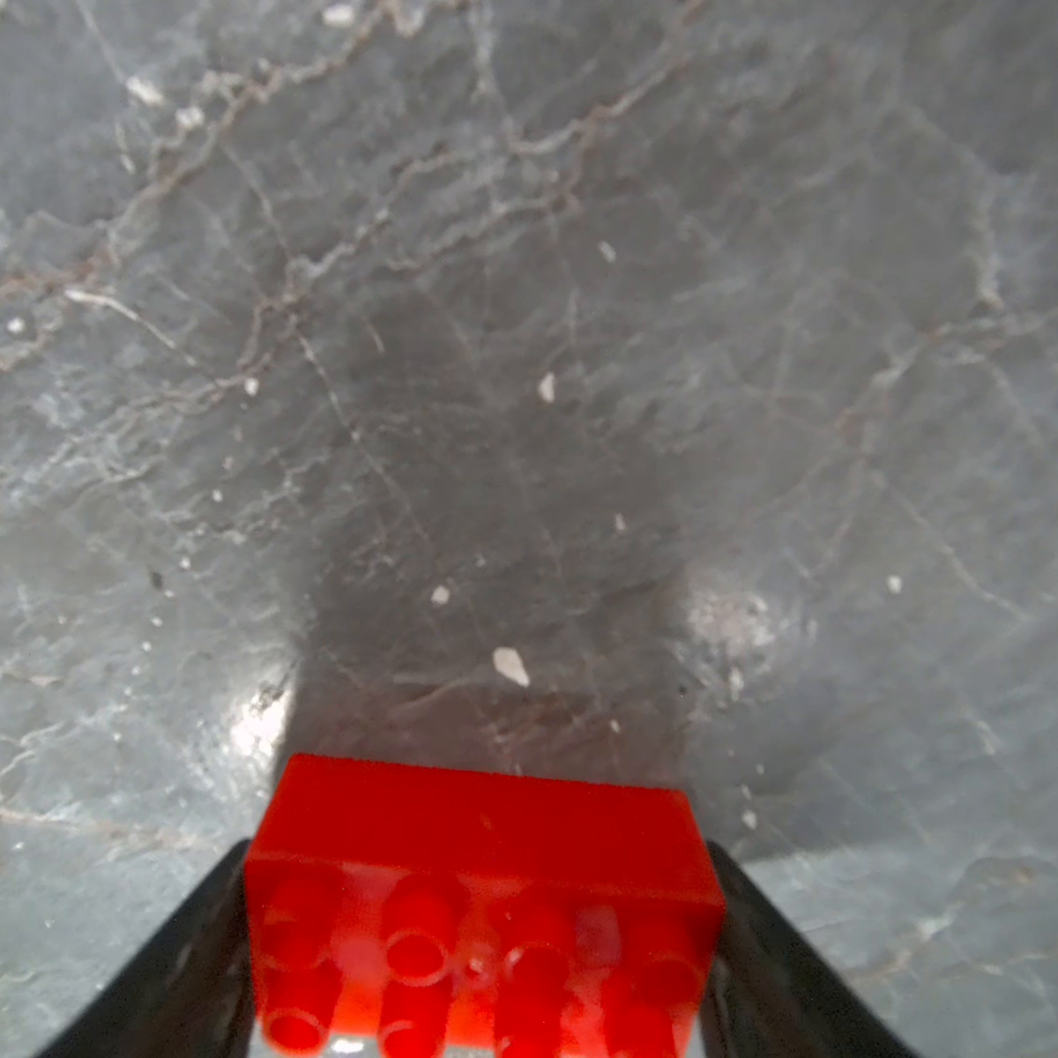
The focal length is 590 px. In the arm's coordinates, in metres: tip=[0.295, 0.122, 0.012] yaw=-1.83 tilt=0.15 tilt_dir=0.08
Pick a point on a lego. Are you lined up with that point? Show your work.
Lego: pixel (495, 912)
Where the gripper would land: (488, 868)
Error right in the picture ≈ 0.002 m
Error up in the picture ≈ 0.008 m (measured parallel to the ground, though from here the point appears below the landing spot)
Picture right, in the arm's axes = (cos(yaw), sin(yaw)) = (cos(-1.83), sin(-1.83)) = (-0.256, -0.967)
Picture up, in the arm's axes = (-sin(yaw), cos(yaw)) = (0.967, -0.256)
Move = error right × picture right + error up × picture up = 0.002 × (-0.256, -0.967) + 0.008 × (0.967, -0.256) = (0.007, -0.004) m
New position = tip + move = (0.295, 0.122) + (0.007, -0.004) = (0.302, 0.118) m
Distance to move = √(0.007² + (-0.004)²) = 0.008 m
Lined up (within 0.02 m)? 0.008 < 0.02, so yes
